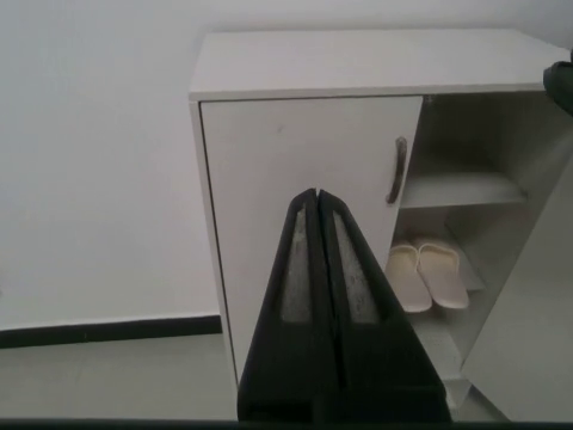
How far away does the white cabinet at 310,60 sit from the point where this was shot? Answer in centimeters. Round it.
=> About 47 cm
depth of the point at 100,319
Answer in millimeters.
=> About 953 mm
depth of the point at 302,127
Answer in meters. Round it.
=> About 0.42 m
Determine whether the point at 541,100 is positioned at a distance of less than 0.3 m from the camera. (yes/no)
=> No
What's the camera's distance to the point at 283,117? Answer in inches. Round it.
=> About 16 in
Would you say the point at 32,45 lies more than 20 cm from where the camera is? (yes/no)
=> Yes
